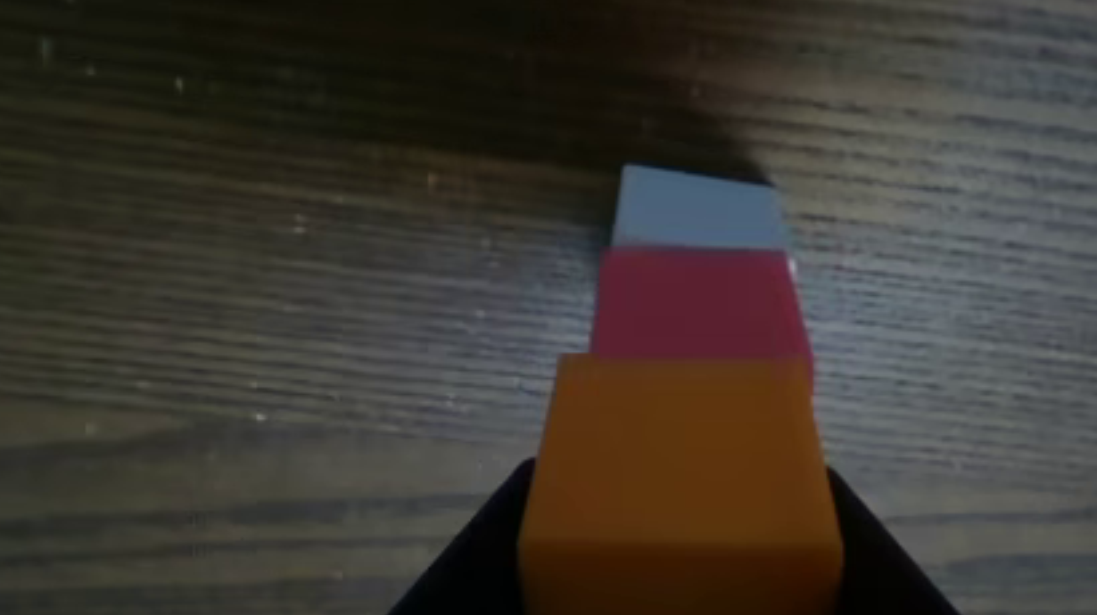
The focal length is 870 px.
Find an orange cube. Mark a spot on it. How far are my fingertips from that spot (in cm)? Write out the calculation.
Where the fingertips would meet: at (668, 515), depth ≈ 9.6 cm
Orange cube: at (680, 554), depth ≈ 7.2 cm
Forward = object depth - fingertip depth = 7.2 - 9.6 = -2.4 cm
Right of the fingertips ≈ 0.1 cm
Down from the fingertips ≈ -0.6 cm
Total distance = √(forward² + right² + down²) = √((-2.4)² + 0.1² + (-0.6)²) = 2.5 cm
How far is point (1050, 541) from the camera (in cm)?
17.4
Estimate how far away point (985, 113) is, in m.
0.139
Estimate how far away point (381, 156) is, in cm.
14.1
